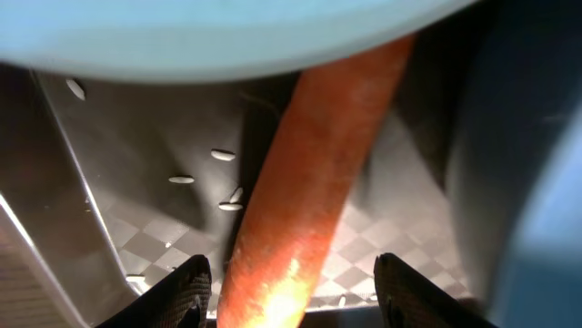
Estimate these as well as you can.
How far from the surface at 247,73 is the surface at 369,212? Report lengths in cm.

6.6 cm

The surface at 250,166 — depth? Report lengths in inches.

3.6 in

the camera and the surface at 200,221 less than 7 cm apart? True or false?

false

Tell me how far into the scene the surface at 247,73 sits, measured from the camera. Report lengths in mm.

77 mm

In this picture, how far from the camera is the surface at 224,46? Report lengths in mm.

73 mm

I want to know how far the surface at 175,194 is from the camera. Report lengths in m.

0.095 m

